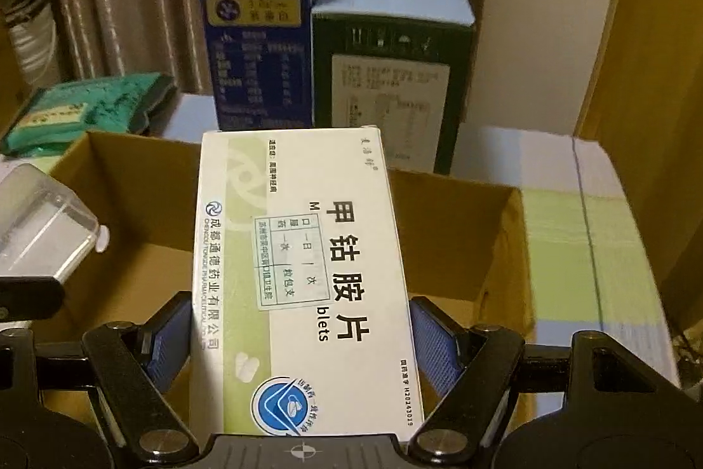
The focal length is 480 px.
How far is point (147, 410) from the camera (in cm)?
6.2
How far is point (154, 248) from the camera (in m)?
0.43
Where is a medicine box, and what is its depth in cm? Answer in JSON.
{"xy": [303, 285], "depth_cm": 14.0}
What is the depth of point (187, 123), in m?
0.58
